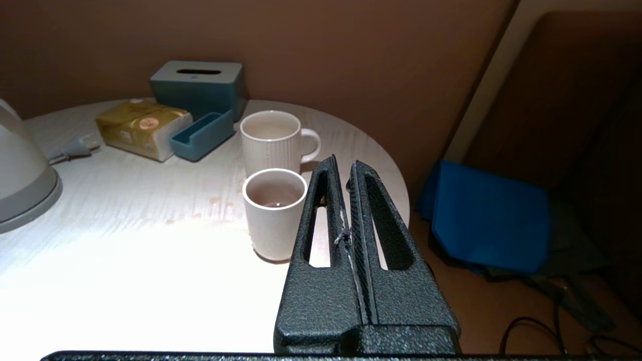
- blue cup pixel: can't see any blue cup
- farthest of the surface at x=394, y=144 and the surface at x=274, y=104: the surface at x=394, y=144
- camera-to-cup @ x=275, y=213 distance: 33.9 cm
